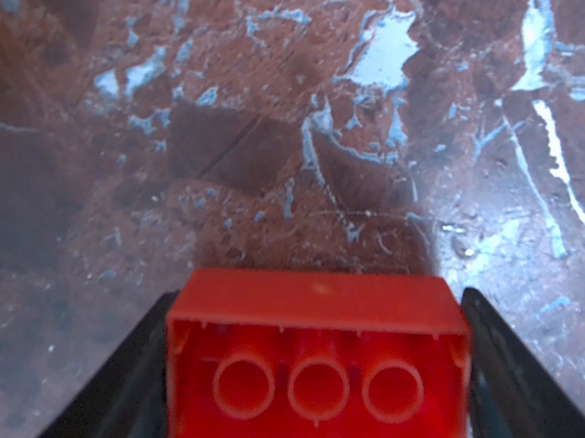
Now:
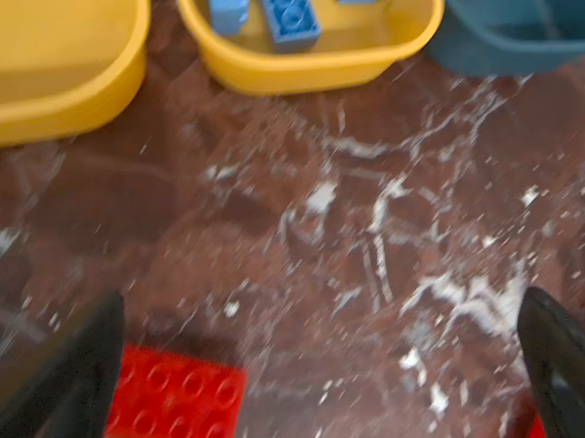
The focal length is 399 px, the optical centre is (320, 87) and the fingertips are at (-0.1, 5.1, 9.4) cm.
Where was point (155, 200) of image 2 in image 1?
[17, 185]
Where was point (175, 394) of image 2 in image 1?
out of view
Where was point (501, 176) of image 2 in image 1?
out of view
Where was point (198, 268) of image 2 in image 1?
[164, 286]
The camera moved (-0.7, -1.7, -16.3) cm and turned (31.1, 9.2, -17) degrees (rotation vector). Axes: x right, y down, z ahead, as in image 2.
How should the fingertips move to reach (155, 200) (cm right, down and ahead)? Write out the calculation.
Match in image 1: (17, 185)
Lens distortion: small
Without the rotation = (17, 185) rotated by (-31.1, -9.2, 17) degrees = (-286, 354)
Disparity in x = -286 - 155 = -441 px
Pixels from centre = -286 - 320 = -606 px
Depth = (focal length × move right - pixels from centre × move ahead) / disparity = (399 × (-0.7) - (-606) × (-16.3)) / (-441) = (-279.3 - 9877.8) / (-441) = -10157.1 / (-441) = 23.0 cm
Right of the camera ≈ -9.6 cm
Down from the camera ≈ 6.1 cm
Offset = (right, down, depth) - fingertips = (-9.6, 6.1, 23.0) - (-0.1, 5.1, 9.4) = (-9.5, 1.0, 13.6) cm
Between the fingers? no
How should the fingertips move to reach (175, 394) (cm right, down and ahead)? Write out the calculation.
Match in image 1: out of view, so can't triangulate
Depth by eye ≈ 18.6 cm
Right of the camera ≈ -6.8 cm
Down from the camera ≈ 13.4 cm
Offset = (right, down, depth) - fingertips = (-6.8, 13.4, 18.6) - (-0.1, 5.1, 9.4) = (-6.7, 8.3, 9.2) cm
Between the fingers? no
